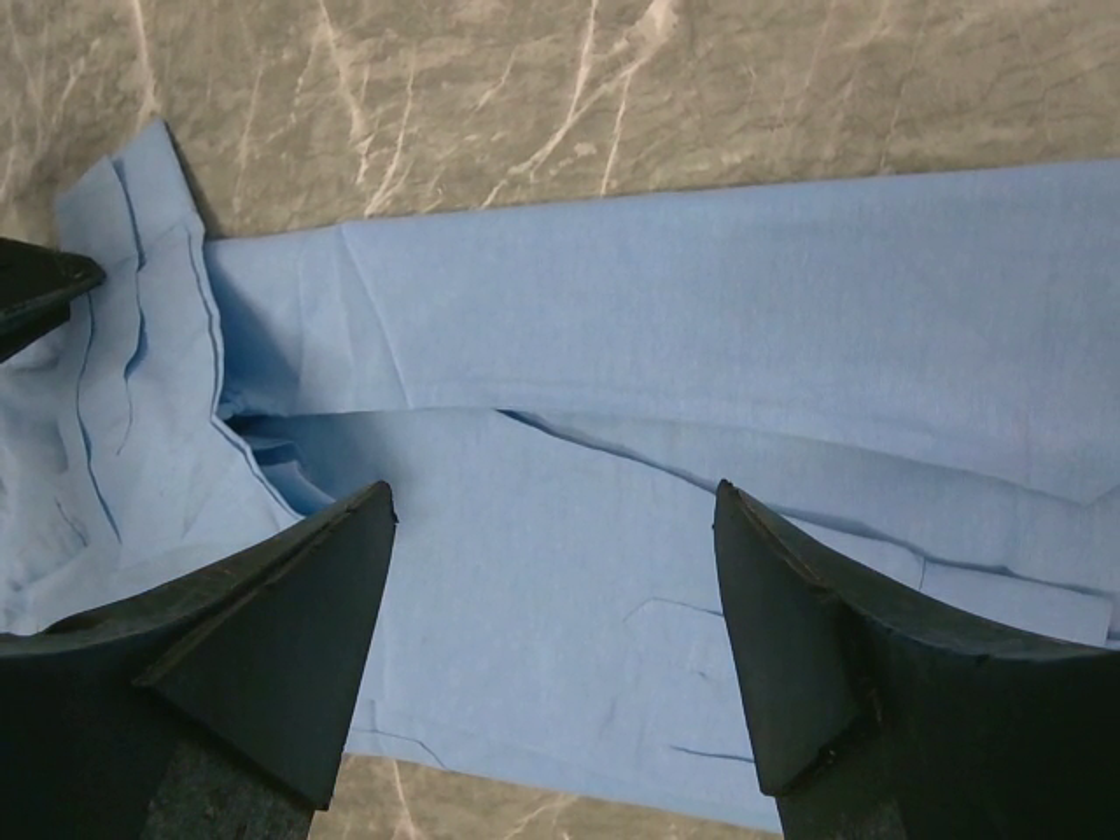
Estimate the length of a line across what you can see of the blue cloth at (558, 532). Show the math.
True size ≈ 26.3 cm
Edge pixels: (548, 786), (571, 204)
Size in pixels = √((571 - 548)² + (786 - 204)²) = 582 px
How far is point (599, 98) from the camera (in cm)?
27.0
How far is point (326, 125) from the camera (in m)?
0.31
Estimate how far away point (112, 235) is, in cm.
36.5
